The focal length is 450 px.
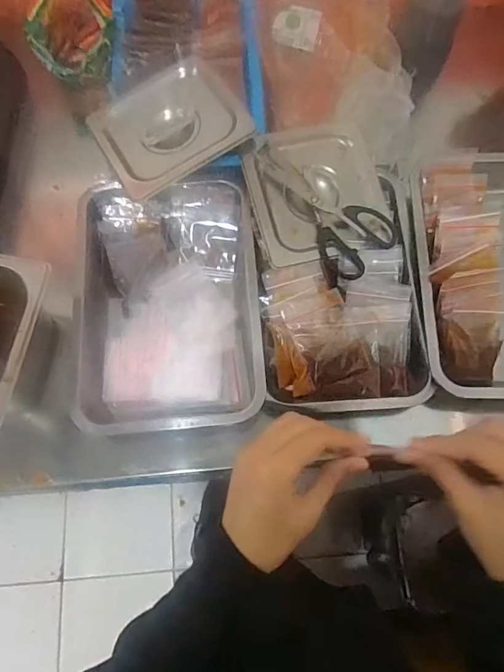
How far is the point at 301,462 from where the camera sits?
27.9 centimetres

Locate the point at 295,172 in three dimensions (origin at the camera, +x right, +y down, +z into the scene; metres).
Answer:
(0.052, -0.193, 0.529)

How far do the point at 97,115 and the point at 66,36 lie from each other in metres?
0.175

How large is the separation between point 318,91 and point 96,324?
0.432m

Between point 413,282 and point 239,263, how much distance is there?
208 millimetres

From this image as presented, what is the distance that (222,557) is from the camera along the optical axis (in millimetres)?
339

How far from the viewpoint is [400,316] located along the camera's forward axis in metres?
0.507

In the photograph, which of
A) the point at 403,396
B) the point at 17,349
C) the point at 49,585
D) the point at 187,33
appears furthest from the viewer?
the point at 49,585

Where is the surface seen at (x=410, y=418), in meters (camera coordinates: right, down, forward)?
(0.183, 0.095, 0.516)

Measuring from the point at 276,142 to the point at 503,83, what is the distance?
40.2cm

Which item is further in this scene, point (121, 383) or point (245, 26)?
point (245, 26)

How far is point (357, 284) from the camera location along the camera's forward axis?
52.3 cm

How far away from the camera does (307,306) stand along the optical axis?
509 millimetres

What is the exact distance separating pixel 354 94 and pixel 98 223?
14.81 inches

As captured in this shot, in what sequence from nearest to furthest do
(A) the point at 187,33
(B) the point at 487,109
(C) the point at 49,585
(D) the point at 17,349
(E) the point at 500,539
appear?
(E) the point at 500,539
(D) the point at 17,349
(A) the point at 187,33
(B) the point at 487,109
(C) the point at 49,585

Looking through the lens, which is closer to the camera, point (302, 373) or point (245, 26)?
point (302, 373)

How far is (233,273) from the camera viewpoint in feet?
1.808

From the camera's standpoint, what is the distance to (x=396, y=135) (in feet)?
1.837

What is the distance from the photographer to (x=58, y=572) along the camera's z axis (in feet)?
3.975

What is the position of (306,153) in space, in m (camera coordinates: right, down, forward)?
(0.067, -0.225, 0.553)

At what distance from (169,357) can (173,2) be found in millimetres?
500

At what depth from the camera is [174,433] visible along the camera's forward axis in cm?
50.8

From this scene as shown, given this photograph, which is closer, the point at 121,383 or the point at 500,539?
the point at 500,539
